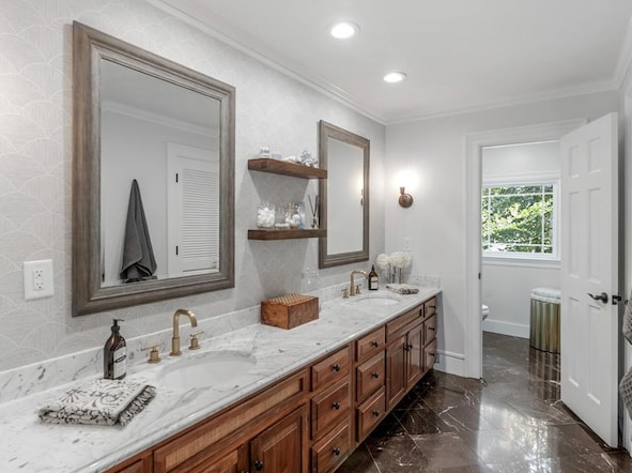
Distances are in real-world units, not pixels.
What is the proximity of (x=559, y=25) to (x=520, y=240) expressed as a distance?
343cm

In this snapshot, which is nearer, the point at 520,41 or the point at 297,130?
the point at 520,41

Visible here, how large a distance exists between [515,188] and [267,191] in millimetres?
3960

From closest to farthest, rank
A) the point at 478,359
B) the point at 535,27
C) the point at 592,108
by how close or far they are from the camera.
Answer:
the point at 535,27 → the point at 592,108 → the point at 478,359

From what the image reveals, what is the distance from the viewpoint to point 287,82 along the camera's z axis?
2.47m

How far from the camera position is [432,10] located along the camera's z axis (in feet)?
5.91

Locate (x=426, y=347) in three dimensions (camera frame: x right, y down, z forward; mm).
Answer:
(949, 949, 3170)

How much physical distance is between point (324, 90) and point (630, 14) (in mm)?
1823

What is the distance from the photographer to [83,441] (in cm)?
106

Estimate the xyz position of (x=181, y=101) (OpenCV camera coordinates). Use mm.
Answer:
(-663, -668, 1818)

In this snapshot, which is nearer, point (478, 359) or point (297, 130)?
point (297, 130)

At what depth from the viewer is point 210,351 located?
5.86ft

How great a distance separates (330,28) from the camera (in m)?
1.99

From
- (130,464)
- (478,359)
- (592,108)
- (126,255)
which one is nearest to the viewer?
(130,464)

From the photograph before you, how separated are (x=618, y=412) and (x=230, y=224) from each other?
9.17 feet

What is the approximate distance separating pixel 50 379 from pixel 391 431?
2059 millimetres

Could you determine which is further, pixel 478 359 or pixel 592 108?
pixel 478 359

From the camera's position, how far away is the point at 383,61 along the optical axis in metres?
2.40

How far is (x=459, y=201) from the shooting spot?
11.0 feet

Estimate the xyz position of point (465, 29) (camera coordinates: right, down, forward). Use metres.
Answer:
(0.82, -1.13, 1.98)

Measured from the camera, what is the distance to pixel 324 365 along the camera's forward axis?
186 centimetres

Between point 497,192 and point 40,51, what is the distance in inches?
201

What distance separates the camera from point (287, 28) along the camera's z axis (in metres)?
2.00
